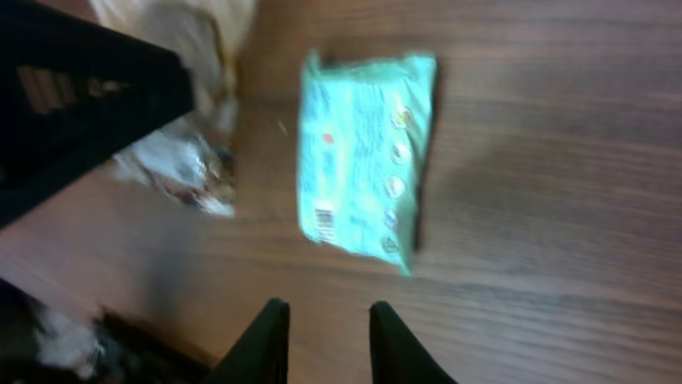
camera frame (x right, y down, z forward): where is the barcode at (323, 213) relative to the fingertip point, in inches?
(-0.4, -0.8, 4.9)
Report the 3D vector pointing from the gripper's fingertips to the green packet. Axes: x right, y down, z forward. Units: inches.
(0.6, -3.2, 3.3)
